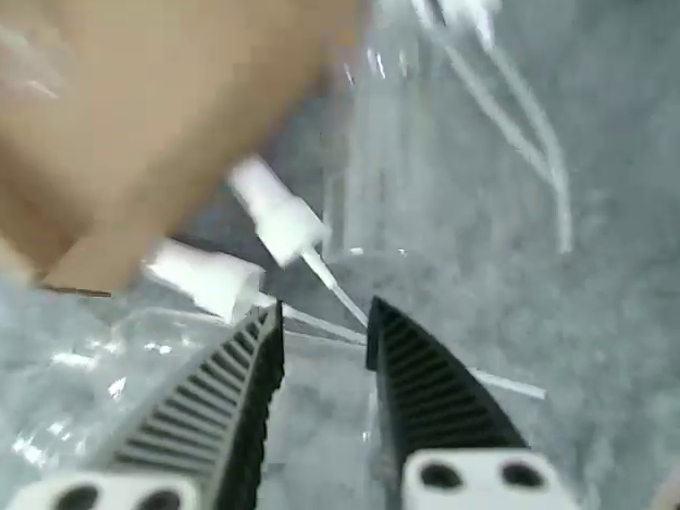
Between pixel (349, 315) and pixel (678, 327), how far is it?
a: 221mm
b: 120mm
b
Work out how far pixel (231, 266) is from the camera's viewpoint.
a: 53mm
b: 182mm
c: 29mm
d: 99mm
b
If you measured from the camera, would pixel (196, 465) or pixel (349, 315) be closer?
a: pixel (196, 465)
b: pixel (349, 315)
a
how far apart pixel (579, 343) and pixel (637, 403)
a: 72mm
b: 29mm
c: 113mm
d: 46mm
b
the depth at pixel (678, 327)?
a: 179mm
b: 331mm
a
